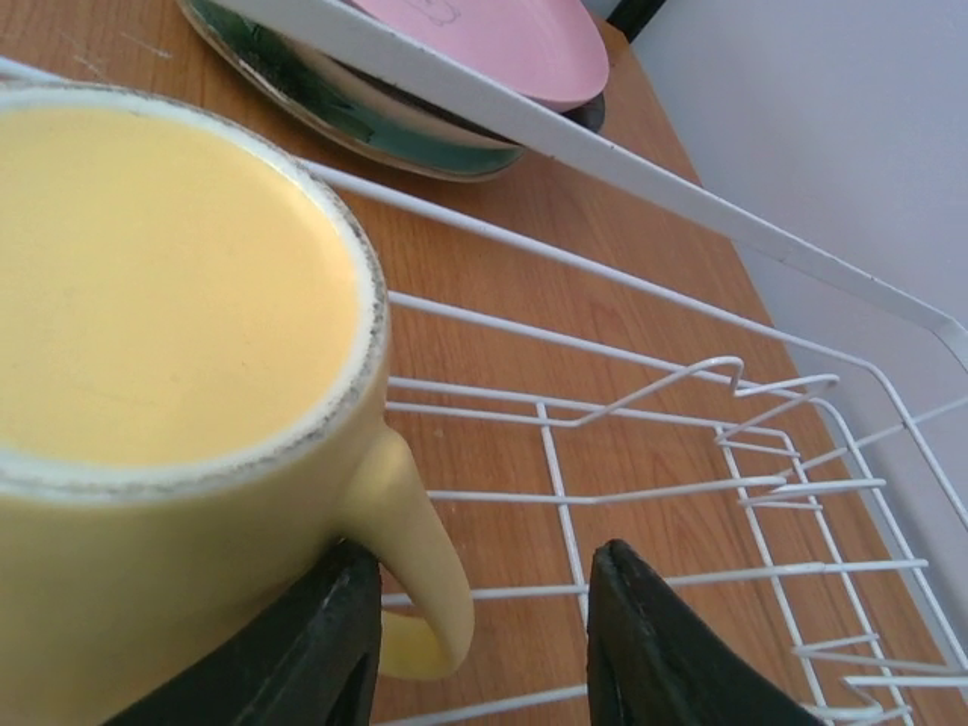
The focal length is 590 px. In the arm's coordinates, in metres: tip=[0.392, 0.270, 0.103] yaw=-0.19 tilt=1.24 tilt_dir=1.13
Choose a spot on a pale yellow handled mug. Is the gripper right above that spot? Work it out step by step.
Pale yellow handled mug: pixel (197, 439)
Where the gripper would land: (473, 571)
Error right in the image ≈ -0.049 m
Error up in the image ≈ -0.002 m
Image right, in the arm's axes = (cos(yaw), sin(yaw)) = (cos(-0.19), sin(-0.19)) = (0.982, -0.189)
Image up, in the arm's axes = (-sin(yaw), cos(yaw)) = (0.189, 0.982)
Move = error right × image right + error up × image up = -0.049 × (0.982, -0.189) + (-0.002) × (0.189, 0.982) = (-0.048, 0.007) m
Goal = tip + move = (0.392, 0.270) + (-0.048, 0.007) = (0.344, 0.277) m
Distance to move = √((-0.048)² + 0.007²) = 0.049 m
Lined up (within 0.02 m)? 0.049 ≥ 0.02, so no
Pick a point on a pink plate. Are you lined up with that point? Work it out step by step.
Pink plate: pixel (536, 46)
Where the gripper would land: (473, 571)
Error right in the image ≈ 0.053 m
Error up in the image ≈ 0.314 m
Image right, in the arm's axes = (cos(yaw), sin(yaw)) = (cos(-0.19), sin(-0.19)) = (0.982, -0.189)
Image up, in the arm's axes = (-sin(yaw), cos(yaw)) = (0.189, 0.982)
Move = error right × image right + error up × image up = 0.053 × (0.982, -0.189) + 0.314 × (0.189, 0.982) = (0.111, 0.298) m
Goal = tip + move = (0.392, 0.270) + (0.111, 0.298) = (0.503, 0.568) m
Distance to move = √(0.111² + 0.298²) = 0.318 m
Lined up (within 0.02 m)? 0.318 ≥ 0.02, so no
